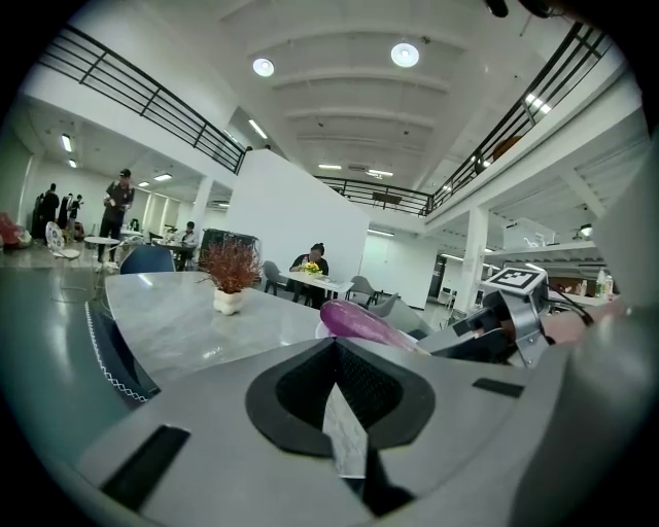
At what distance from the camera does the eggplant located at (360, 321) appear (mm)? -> It's about 175 mm away.
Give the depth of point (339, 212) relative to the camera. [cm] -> Approximately 342.8 cm.
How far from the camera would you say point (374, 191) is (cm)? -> Roughly 495.7 cm from the viewpoint.
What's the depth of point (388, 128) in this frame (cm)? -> Around 434.4 cm.
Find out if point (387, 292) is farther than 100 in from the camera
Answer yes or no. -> Yes.
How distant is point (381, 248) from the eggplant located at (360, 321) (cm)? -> Somewhere around 576.6 cm.
